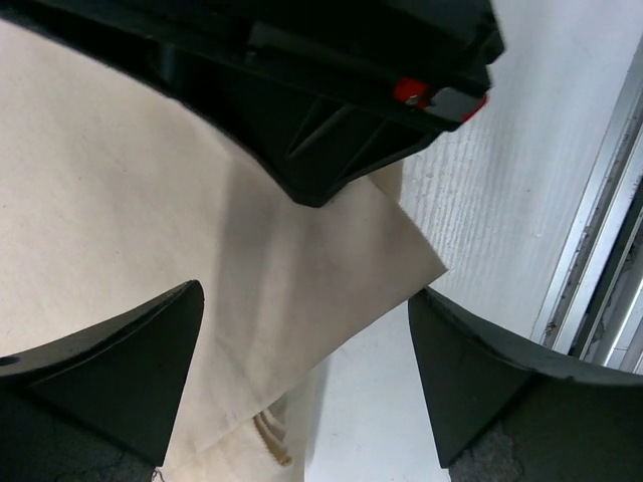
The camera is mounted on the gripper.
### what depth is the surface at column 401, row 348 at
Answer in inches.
9.4

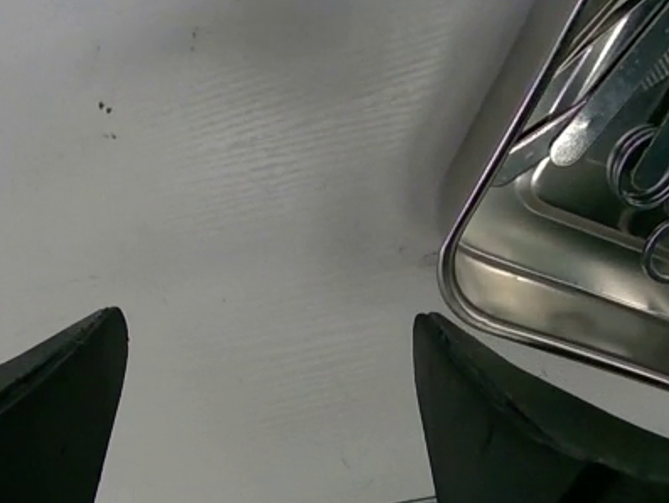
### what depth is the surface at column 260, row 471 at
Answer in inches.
12.6

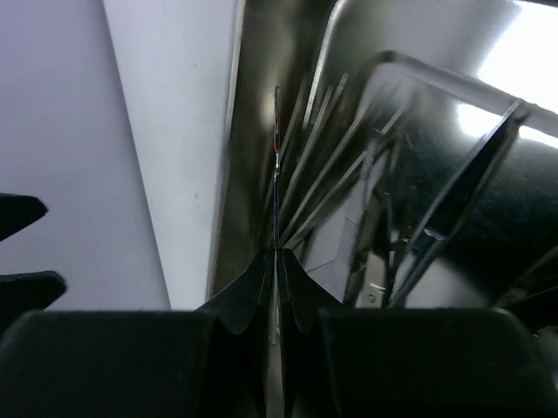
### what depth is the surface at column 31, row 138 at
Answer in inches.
16.6

